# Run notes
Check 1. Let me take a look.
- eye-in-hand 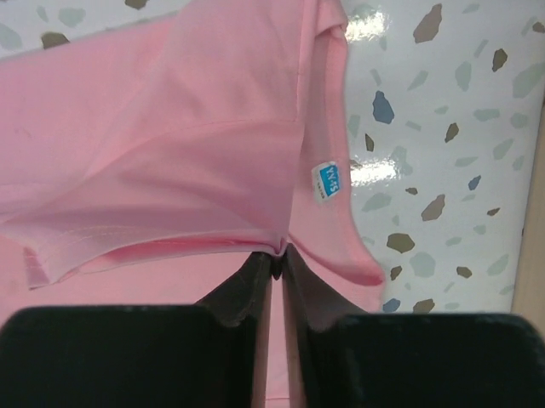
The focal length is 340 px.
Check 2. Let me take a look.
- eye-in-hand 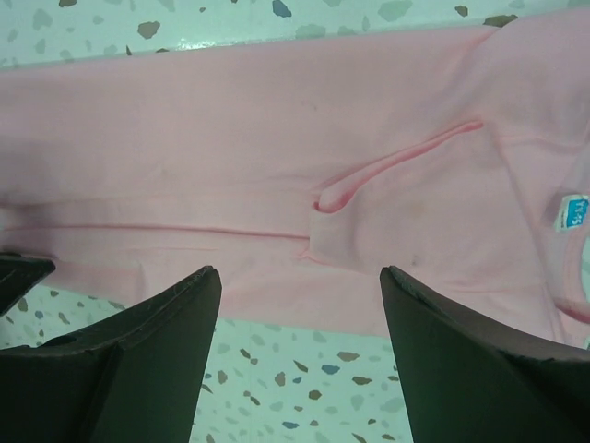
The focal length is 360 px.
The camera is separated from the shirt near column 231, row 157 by 30.6cm.
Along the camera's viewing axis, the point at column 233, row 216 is 32.6cm out.
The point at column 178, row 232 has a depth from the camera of 35.0cm.
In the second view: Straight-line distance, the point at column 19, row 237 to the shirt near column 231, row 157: 29.9cm.
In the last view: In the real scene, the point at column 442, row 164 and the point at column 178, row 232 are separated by 24.3cm, point to point.
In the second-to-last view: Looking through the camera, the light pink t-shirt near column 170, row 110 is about 20.8cm away.
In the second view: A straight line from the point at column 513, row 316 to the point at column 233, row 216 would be 24.7cm long.
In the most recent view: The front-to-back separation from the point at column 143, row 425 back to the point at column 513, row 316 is 20.9cm.
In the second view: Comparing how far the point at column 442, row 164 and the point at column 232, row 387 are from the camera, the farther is the point at column 232, row 387.
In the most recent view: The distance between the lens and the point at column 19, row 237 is 41.6cm.
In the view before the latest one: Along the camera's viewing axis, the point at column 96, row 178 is 22.6cm out.
